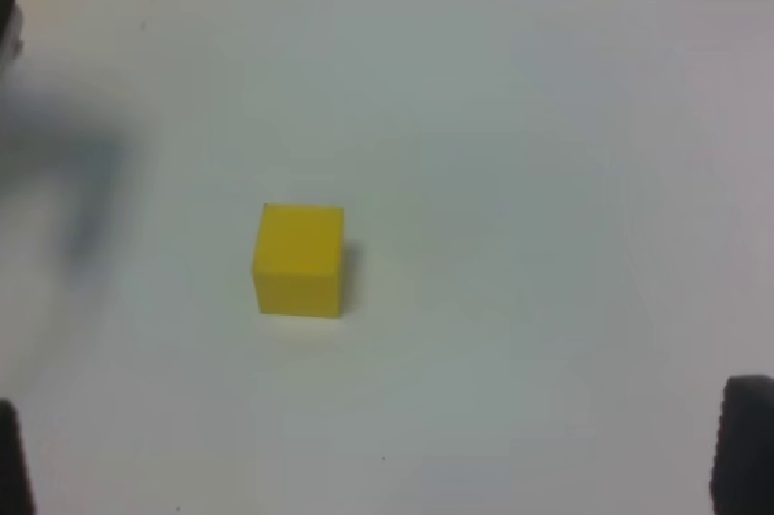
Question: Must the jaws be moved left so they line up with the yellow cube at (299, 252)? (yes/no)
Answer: yes

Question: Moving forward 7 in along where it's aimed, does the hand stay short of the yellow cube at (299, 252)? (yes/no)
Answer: yes

